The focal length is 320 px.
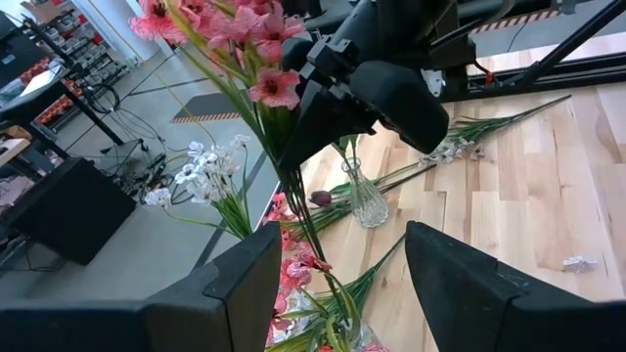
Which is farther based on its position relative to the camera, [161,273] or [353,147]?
[161,273]

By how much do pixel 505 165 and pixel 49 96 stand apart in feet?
10.864

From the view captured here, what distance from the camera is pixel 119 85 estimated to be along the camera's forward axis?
5261 mm

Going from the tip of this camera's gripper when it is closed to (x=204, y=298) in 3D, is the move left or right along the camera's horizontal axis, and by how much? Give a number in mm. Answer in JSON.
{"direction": "left", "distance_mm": 31}

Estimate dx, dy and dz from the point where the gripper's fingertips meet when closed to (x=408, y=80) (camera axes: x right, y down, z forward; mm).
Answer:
(37, -69, 51)

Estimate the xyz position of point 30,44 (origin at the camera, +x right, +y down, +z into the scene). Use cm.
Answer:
(-228.7, -107.9, 251.8)

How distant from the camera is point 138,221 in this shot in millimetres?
2489

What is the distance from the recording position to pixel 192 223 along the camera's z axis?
221.6cm

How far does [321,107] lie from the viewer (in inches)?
8.83

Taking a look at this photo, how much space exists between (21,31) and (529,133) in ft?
11.281

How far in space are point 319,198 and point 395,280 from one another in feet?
0.764

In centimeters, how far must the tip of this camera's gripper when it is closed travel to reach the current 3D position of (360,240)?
50.4

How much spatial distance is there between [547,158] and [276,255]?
63.5 centimetres

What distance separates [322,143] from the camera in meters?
0.245

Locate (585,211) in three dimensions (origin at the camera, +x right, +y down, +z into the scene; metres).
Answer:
(0.413, 0.050, 0.480)

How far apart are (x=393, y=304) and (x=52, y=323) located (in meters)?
0.518

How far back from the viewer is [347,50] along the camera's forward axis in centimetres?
21.7

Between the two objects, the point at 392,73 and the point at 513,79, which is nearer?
the point at 392,73

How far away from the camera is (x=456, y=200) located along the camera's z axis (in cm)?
57.7

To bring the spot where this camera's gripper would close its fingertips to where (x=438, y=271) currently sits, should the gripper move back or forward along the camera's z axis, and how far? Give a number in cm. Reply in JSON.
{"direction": "back", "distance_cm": 2.6}

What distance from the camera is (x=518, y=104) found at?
0.671 meters

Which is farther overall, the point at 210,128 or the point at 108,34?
the point at 108,34

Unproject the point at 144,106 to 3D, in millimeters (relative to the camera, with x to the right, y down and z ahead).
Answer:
(-2279, -968, 4180)

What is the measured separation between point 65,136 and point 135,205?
8.817 feet

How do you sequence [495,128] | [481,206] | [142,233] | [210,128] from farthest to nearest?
[210,128], [142,233], [495,128], [481,206]

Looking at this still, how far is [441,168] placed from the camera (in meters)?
0.640

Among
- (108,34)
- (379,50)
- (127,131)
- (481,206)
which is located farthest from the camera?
(108,34)
